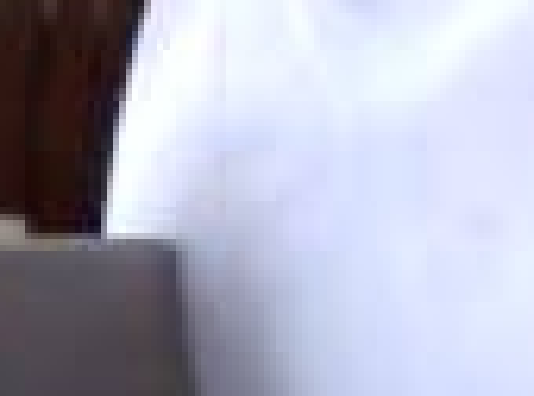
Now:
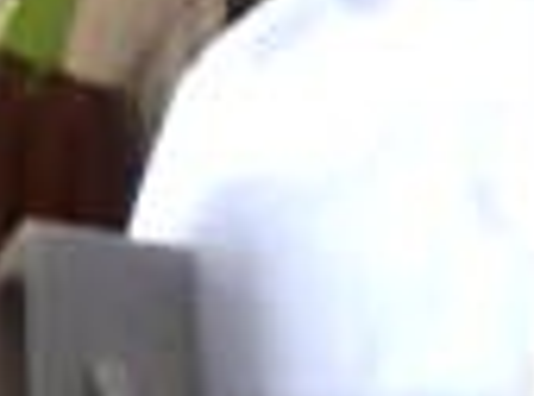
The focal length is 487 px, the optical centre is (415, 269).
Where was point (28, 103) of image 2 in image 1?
[46, 29]
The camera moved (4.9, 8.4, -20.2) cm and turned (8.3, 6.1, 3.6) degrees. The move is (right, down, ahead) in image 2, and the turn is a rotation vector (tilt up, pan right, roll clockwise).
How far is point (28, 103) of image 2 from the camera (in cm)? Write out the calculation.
In image 1: (46, 29)
Lens distortion: too large to triangulate
Depth by eye ≈ 111.5 cm
